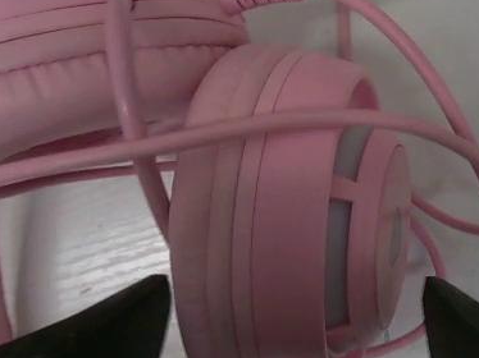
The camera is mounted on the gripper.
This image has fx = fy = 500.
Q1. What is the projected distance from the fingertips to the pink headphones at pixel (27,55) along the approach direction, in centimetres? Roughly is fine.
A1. Something like 1 cm.

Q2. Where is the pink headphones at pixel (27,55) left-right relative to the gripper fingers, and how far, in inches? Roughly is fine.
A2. My estimate is 2 in left.

